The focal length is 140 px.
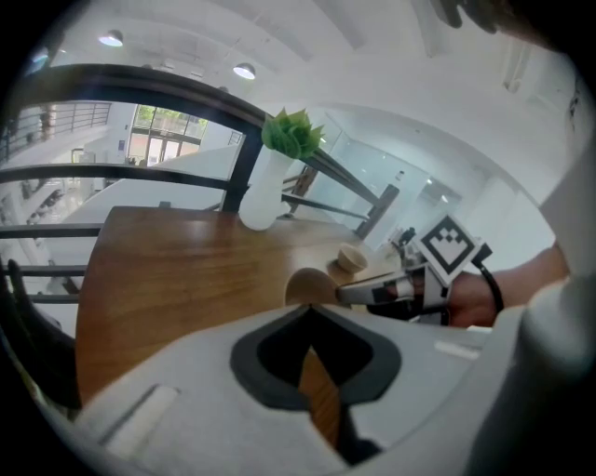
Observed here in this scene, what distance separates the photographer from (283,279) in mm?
282

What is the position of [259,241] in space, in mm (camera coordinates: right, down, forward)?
(-113, 12, 342)

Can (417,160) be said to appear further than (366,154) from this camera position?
No

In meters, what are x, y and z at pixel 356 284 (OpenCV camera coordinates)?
(0.073, 0.068, 0.187)

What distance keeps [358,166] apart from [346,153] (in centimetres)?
62.7

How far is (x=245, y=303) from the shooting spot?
19.8 centimetres

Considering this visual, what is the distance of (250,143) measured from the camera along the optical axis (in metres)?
0.349

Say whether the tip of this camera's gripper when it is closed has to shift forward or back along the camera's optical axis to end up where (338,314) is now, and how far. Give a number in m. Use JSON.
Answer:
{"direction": "back", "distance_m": 0.024}

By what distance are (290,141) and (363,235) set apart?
5.714 feet

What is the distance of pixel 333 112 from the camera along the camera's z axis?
282.5cm

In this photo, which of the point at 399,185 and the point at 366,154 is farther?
the point at 366,154

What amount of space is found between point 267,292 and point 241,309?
58mm

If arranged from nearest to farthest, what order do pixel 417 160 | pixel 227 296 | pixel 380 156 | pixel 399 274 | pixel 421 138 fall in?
pixel 399 274 < pixel 227 296 < pixel 421 138 < pixel 417 160 < pixel 380 156

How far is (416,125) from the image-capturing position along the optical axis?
136.9cm

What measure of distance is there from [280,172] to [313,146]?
3.84 inches

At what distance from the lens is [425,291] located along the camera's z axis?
0.425 feet

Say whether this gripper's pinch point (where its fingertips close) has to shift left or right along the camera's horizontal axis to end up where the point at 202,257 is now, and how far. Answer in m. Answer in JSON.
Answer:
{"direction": "left", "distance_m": 0.190}

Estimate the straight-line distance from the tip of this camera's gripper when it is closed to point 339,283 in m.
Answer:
0.280

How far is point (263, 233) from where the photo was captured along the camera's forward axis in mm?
376

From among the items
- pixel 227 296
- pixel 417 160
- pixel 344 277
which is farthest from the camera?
pixel 417 160

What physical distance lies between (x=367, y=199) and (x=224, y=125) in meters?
1.133

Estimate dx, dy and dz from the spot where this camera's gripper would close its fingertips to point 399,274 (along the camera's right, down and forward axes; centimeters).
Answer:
(11.5, -0.3, 5.0)

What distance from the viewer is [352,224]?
3.792 m

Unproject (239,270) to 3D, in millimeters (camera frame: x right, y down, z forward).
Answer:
(-120, 63, 244)

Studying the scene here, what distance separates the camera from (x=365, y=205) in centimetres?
354.2

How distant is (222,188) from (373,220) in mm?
1727

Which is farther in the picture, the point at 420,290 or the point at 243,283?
the point at 243,283
